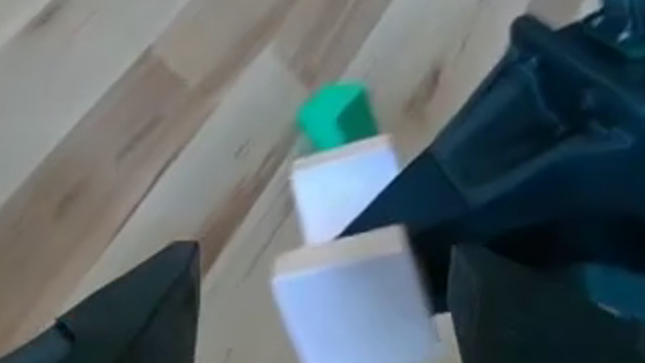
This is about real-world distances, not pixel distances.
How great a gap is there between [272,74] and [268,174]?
53 mm

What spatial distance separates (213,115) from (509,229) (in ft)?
0.62

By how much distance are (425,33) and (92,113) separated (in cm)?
22.1

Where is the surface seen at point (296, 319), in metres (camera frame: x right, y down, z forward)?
(-0.006, 0.030, 0.146)

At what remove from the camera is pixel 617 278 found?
0.17 meters

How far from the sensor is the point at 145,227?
0.952 feet

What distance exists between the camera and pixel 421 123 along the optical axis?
1.316ft

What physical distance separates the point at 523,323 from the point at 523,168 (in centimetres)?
7.5

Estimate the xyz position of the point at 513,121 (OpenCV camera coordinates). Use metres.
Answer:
(0.048, -0.015, 0.171)

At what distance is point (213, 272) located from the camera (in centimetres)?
30.6

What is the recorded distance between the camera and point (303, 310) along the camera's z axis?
5.71 inches

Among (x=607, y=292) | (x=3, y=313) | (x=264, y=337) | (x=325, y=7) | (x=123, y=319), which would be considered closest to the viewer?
(x=123, y=319)

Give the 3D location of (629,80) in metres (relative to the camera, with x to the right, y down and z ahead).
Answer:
(0.062, -0.021, 0.138)

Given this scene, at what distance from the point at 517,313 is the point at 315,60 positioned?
289mm

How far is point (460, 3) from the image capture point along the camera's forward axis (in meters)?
0.44

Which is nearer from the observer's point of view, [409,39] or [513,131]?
[513,131]

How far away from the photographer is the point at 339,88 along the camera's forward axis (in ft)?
1.16

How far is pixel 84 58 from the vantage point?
0.29 meters

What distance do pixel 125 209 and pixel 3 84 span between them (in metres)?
0.07

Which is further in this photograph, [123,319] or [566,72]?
[566,72]

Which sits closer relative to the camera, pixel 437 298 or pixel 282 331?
pixel 437 298

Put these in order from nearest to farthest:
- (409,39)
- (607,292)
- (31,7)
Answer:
1. (607,292)
2. (31,7)
3. (409,39)

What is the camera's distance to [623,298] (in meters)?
0.17
